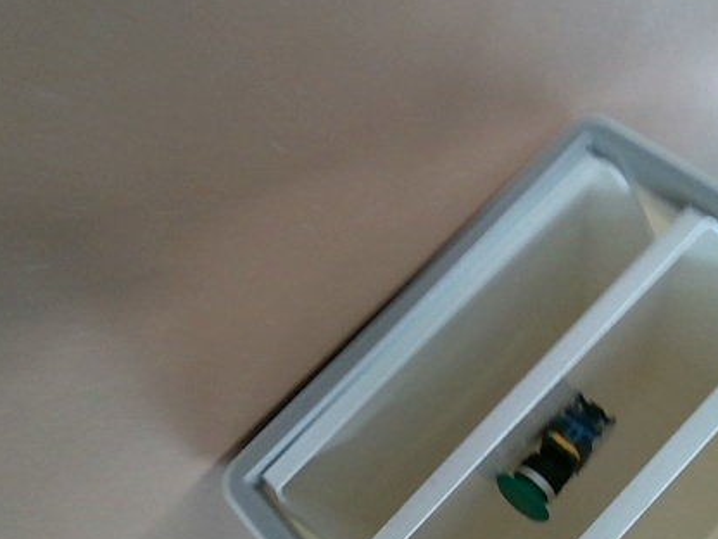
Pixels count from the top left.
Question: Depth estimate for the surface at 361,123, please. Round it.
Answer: roughly 10 in

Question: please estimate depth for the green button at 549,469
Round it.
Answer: roughly 15 in

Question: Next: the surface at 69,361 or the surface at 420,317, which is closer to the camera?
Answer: the surface at 69,361

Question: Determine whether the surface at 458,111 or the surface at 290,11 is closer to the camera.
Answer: the surface at 290,11

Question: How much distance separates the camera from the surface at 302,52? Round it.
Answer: roughly 9 in

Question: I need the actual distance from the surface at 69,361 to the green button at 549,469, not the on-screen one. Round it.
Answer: roughly 11 in

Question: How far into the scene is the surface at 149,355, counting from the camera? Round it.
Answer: roughly 10 in

